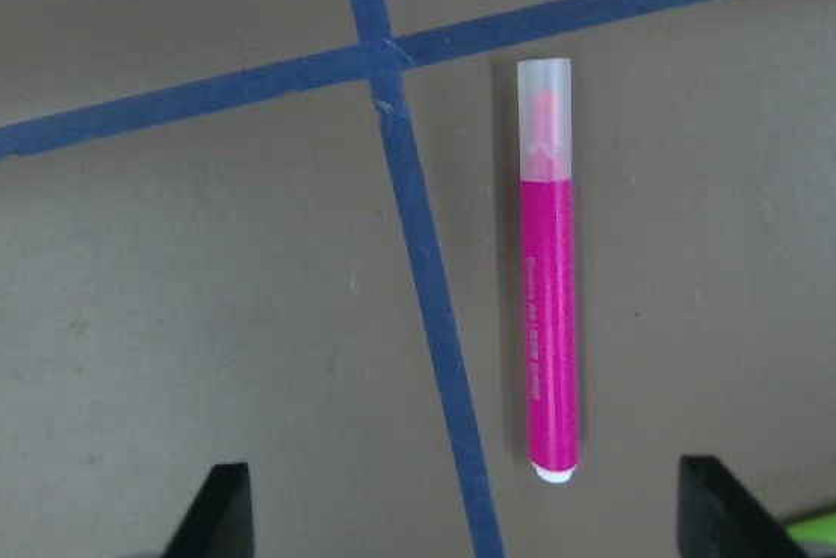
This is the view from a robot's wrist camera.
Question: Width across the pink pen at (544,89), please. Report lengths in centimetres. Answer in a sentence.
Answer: Side to side, the width of the pink pen at (544,89) is about 1.5 centimetres.

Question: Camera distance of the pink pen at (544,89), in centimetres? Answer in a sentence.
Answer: From where the picture was taken, the pink pen at (544,89) is about 20.4 centimetres away.

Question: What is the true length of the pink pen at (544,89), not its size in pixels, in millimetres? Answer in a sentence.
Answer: The length of the pink pen at (544,89) is about 133 millimetres.

